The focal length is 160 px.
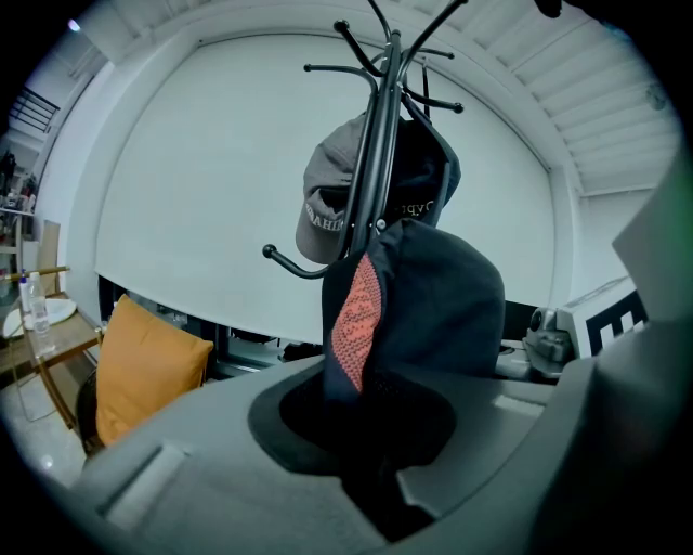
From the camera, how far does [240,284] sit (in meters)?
0.511

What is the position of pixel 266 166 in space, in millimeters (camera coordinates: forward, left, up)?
(498, 291, 399)

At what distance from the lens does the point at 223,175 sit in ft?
1.539

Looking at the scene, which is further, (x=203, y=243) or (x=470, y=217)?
(x=470, y=217)

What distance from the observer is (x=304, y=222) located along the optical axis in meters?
0.275

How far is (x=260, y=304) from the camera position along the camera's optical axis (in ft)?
1.728

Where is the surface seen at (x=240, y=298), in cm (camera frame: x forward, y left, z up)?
(51.3, 37.1, -8.1)

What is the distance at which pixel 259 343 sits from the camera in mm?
1029

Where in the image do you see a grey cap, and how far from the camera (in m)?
(325,201), 0.216 m

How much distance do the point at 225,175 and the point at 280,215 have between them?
285mm

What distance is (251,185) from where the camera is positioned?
0.494m

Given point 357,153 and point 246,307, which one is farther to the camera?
point 246,307

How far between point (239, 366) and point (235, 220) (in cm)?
70.8

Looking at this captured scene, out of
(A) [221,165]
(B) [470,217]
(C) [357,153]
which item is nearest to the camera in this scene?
(C) [357,153]

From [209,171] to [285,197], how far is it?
34.6 centimetres

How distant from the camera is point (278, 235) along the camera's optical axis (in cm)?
52.5

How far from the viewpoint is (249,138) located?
472 millimetres

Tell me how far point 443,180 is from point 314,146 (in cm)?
58.5
